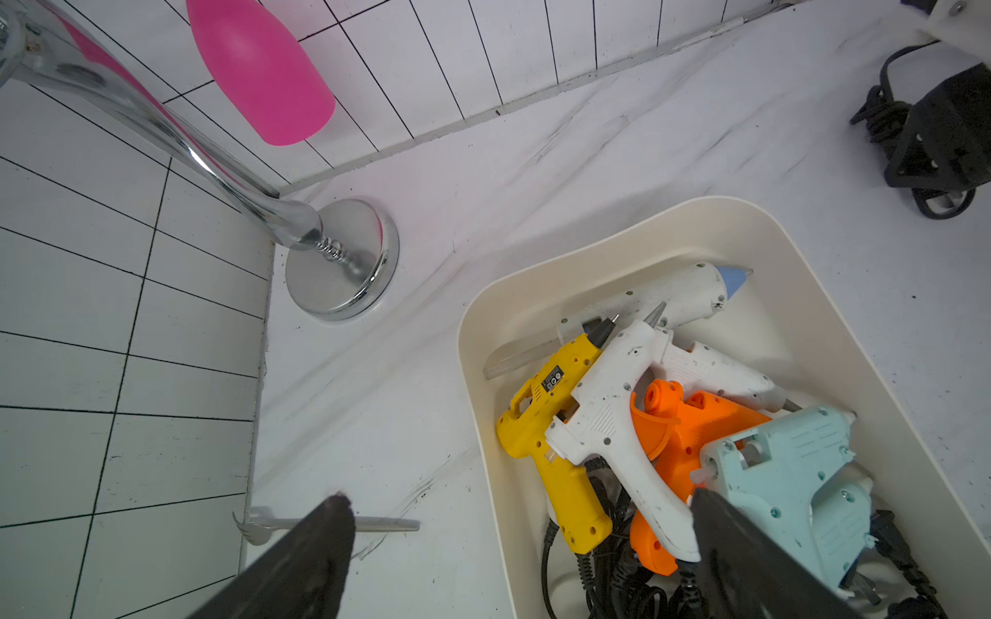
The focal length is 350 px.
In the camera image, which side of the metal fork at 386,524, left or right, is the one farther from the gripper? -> Left.
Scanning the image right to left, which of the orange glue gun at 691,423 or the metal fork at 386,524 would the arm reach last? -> The metal fork.
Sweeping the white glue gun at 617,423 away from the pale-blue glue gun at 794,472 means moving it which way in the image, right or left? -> Left.
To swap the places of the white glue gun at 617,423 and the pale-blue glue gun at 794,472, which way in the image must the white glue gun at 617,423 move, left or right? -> Right.
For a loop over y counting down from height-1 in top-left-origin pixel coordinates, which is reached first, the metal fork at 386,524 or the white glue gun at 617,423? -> The metal fork.
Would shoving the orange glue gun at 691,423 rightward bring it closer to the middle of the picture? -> No.
